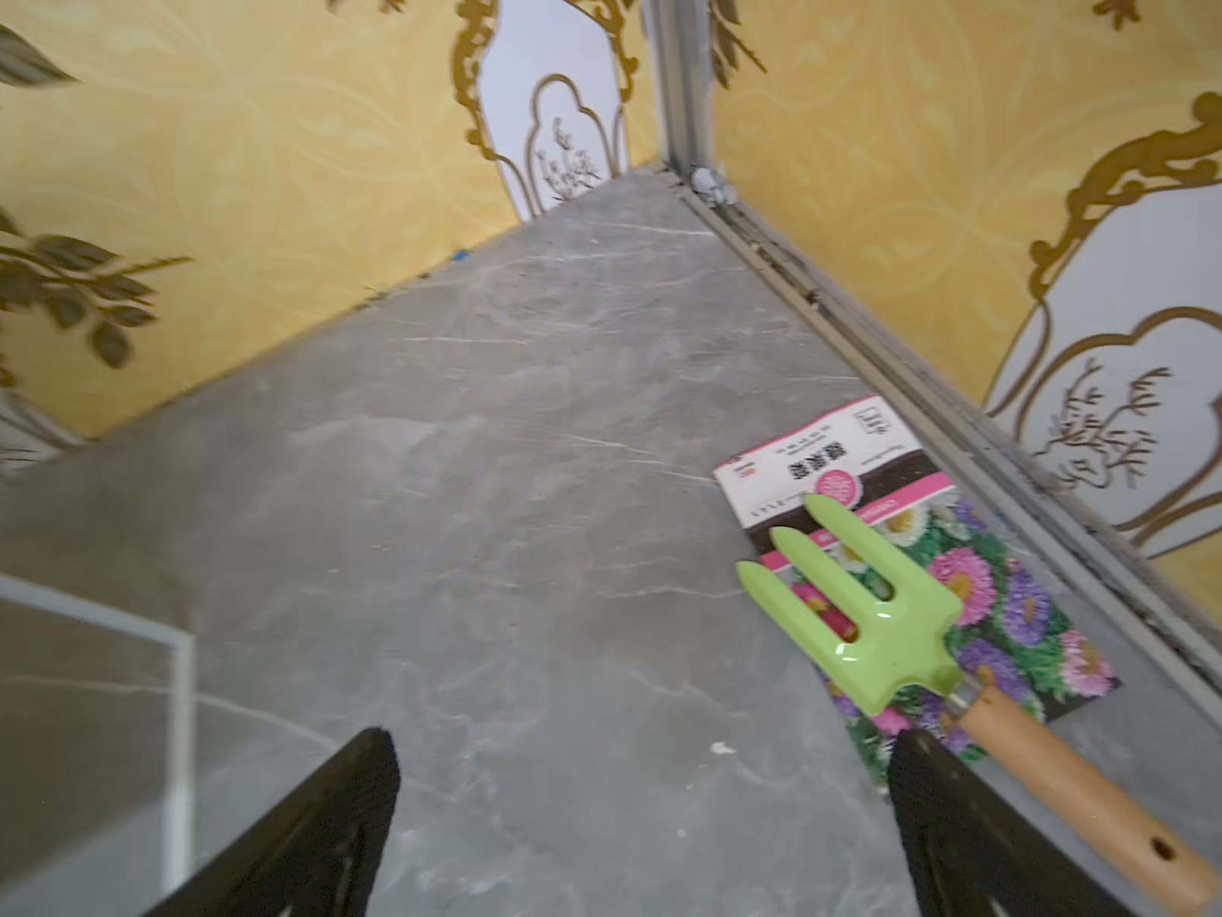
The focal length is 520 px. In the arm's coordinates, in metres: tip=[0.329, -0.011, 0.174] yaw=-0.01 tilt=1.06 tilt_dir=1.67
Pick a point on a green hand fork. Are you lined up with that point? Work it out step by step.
Green hand fork: at (898, 654)
Spot straight below the gripper: (705, 802)
Gap right in the image ~ 0.095 m
Gap up in the image ~ 0.056 m
Image right, in the arm's axes = (cos(yaw), sin(yaw)) = (cos(-0.01), sin(-0.01)) = (1.000, -0.010)
Image up, in the arm's axes = (-sin(yaw), cos(yaw)) = (0.010, 1.000)
Move = gap right * image right + gap up * image up = 0.095 * (1.000, -0.010) + 0.056 * (0.010, 1.000) = (0.096, 0.055) m
Goal = tip + move = (0.329, -0.011) + (0.096, 0.055) = (0.425, 0.044) m
Length of the move = sqrt(0.096**2 + 0.055**2) = 0.111 m
Lined up (within 0.02 m)? 0.111 >= 0.02, so no
